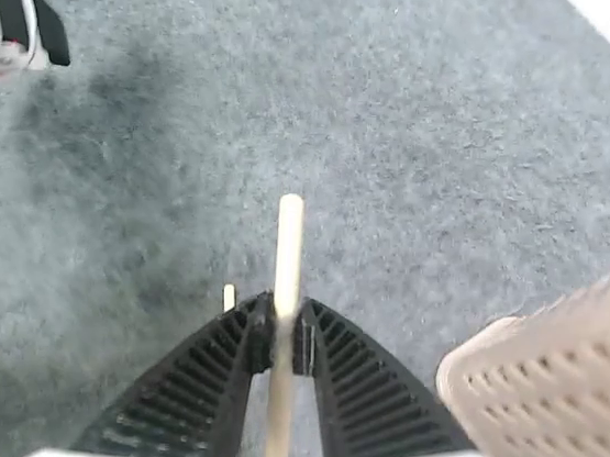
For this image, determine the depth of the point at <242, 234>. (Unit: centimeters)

roughly 28.5cm

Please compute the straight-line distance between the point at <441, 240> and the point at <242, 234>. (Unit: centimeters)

roughly 12.0cm

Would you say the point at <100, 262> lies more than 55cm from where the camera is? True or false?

false

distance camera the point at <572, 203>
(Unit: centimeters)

roughly 32.9cm

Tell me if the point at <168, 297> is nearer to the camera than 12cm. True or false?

false

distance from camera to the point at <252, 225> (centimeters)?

roughly 28.8cm

